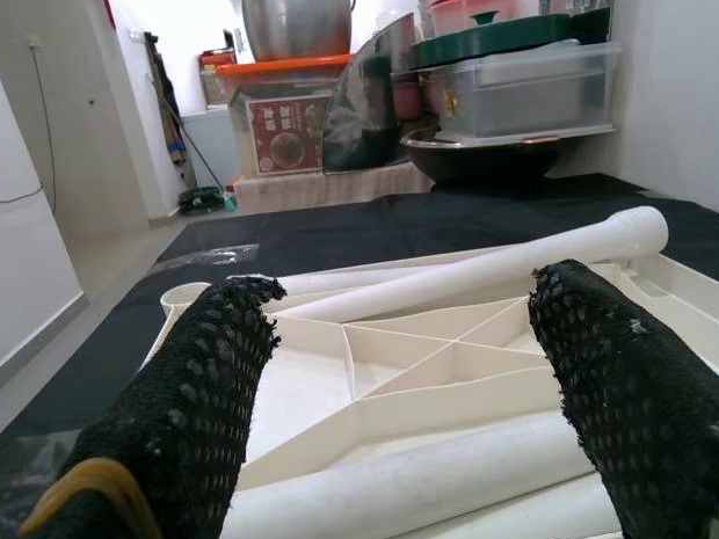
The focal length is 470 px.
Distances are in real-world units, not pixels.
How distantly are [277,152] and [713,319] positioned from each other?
1036 mm

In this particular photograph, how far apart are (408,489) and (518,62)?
76.3 cm

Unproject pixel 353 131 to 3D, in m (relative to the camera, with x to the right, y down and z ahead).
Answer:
(-0.016, -0.353, 1.184)

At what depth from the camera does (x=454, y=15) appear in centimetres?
112.3

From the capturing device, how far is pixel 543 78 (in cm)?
79.5

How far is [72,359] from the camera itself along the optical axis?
0.472 meters

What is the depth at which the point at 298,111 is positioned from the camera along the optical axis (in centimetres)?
117.1

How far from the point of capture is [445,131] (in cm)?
99.9

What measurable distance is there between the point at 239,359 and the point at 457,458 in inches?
7.24

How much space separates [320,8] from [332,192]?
1.498 feet

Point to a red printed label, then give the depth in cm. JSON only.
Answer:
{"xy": [283, 135], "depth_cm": 119.8}

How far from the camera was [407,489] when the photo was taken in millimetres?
226

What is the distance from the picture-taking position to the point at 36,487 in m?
0.323

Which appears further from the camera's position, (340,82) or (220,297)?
(340,82)

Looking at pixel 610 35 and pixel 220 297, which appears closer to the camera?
pixel 220 297

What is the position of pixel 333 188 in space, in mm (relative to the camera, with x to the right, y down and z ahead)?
(-68, -213, 1217)

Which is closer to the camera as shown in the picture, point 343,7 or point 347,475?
point 347,475

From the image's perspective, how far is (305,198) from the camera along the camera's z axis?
4.033 feet
